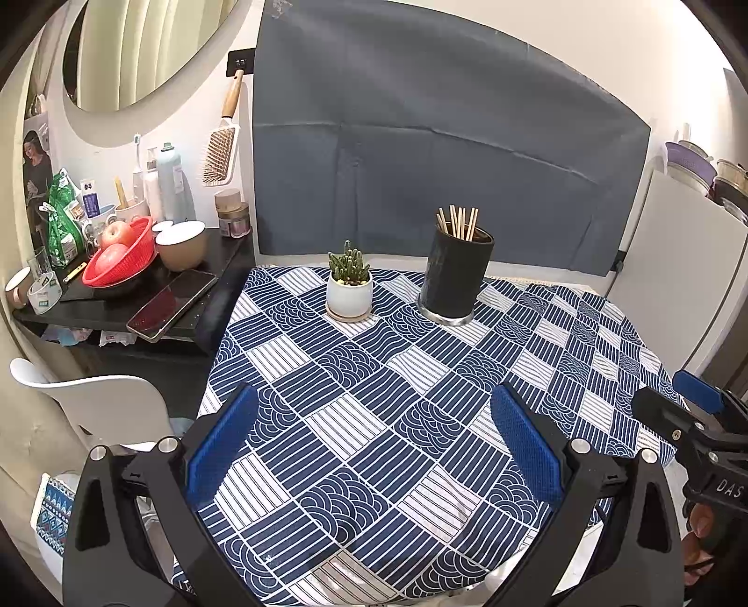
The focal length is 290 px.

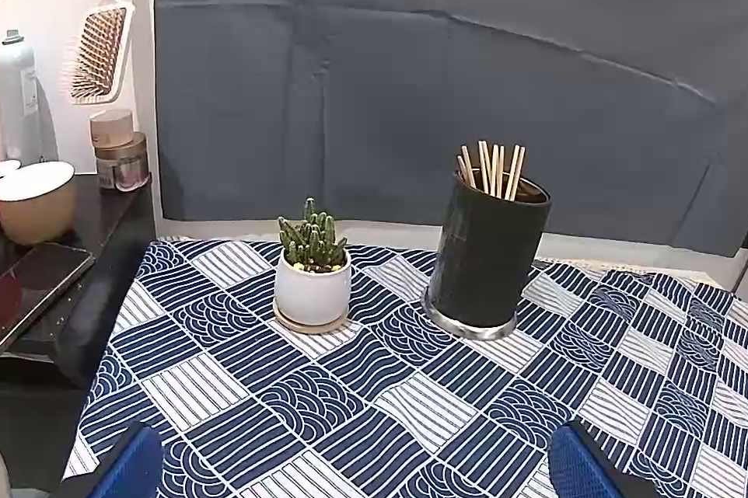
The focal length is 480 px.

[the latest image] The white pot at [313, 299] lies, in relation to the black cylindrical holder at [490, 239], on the left side of it in the image.
